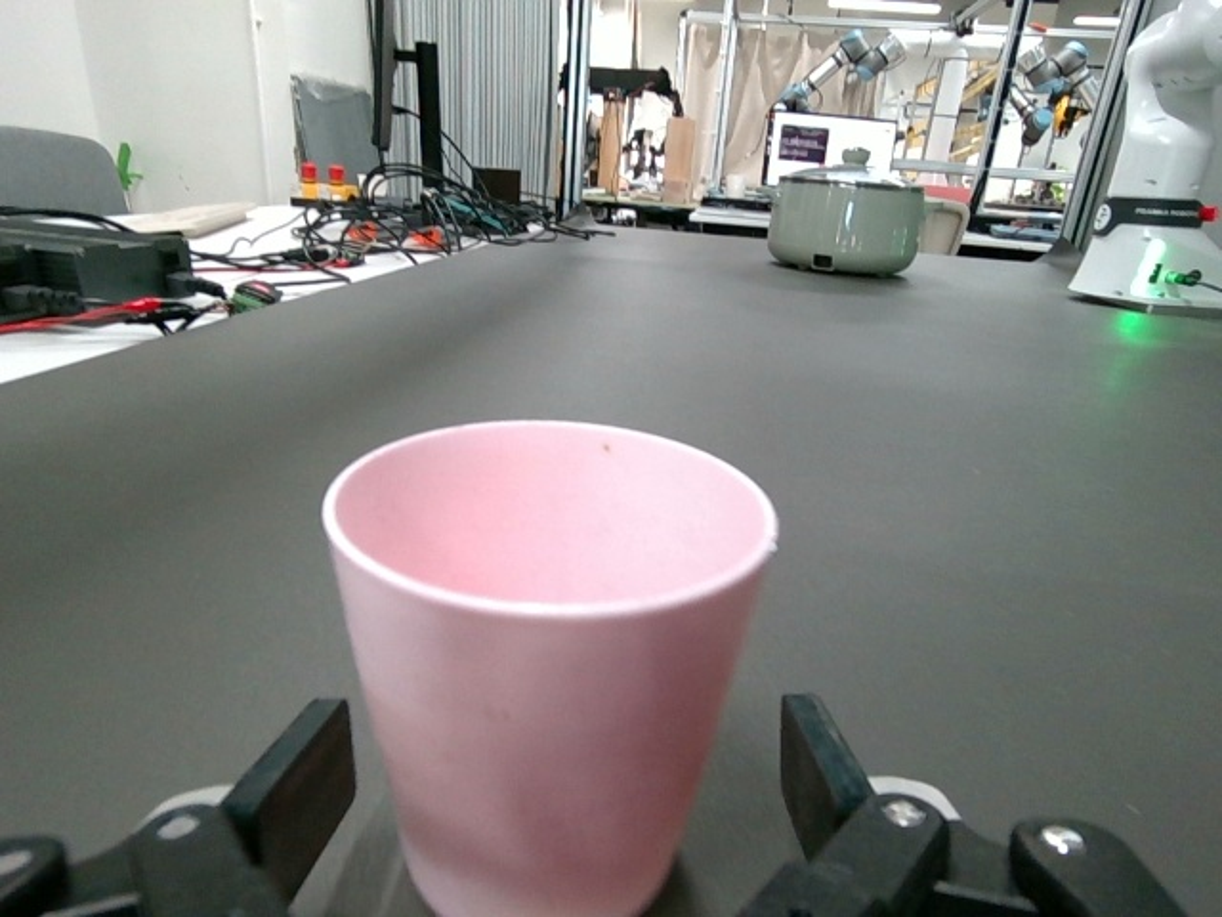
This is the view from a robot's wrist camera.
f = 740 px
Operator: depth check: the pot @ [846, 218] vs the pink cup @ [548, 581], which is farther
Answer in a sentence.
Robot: Of the pot @ [846, 218] and the pink cup @ [548, 581], the one with the larger depth is the pot.
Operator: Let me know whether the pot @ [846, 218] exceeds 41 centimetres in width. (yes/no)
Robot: no
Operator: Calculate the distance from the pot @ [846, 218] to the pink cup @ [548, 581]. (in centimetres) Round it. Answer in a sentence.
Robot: A straight line from the pot @ [846, 218] to the pink cup @ [548, 581] would be 112 centimetres long.
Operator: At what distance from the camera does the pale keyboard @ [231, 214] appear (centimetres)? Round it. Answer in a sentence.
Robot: The depth of the pale keyboard @ [231, 214] is 128 centimetres.
